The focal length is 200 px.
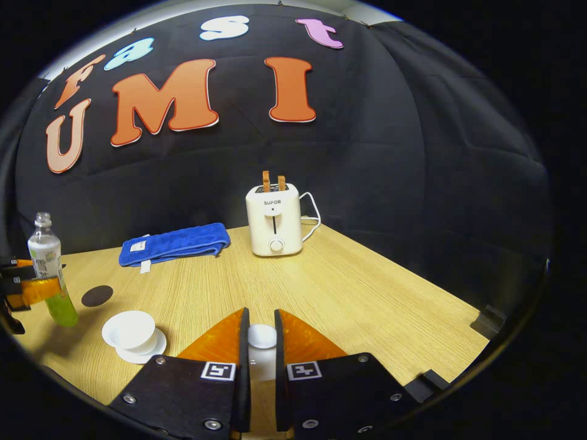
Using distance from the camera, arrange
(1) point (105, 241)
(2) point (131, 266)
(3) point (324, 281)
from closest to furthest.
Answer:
(3) point (324, 281) → (2) point (131, 266) → (1) point (105, 241)

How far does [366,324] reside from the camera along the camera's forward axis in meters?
0.227

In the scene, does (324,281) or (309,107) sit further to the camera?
(309,107)

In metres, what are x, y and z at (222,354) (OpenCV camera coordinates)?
(-0.033, 0.079, 0.074)

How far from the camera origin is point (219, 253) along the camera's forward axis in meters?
0.515

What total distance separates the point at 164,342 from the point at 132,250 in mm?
457

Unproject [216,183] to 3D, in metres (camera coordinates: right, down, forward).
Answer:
(-0.251, -0.142, 0.604)

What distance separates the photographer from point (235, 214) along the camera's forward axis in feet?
2.205

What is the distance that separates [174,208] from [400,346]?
719 mm

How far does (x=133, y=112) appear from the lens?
0.389 meters

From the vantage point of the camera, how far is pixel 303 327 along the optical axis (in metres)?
0.113

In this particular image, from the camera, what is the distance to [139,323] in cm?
15.4

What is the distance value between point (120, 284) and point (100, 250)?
396 millimetres

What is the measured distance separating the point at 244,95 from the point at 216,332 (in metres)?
0.693

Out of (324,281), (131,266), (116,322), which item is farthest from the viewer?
(131,266)

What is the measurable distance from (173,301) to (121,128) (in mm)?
638

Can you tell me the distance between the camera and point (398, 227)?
75.5cm

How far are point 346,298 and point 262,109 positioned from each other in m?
0.641

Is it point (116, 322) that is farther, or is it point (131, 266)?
point (131, 266)

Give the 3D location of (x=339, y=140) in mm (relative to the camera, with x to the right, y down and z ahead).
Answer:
(185, -335, 678)

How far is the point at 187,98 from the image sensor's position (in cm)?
44.9

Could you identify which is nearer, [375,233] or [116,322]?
[116,322]

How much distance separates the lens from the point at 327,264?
0.418m
